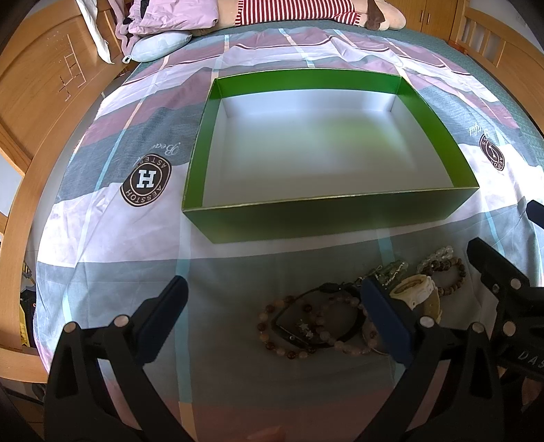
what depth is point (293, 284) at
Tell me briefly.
Point (293, 284) sits about 189mm away.
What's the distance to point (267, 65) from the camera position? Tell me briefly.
It's roughly 373mm from the lens.
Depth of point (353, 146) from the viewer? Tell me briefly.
Depth: 253mm.
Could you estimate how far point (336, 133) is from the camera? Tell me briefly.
264mm or so.
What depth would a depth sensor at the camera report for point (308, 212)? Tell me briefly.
Looks like 160mm.
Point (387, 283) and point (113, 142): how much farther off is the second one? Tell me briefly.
Something like 153mm.
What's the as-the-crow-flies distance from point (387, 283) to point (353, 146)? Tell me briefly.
It comes to 177mm.
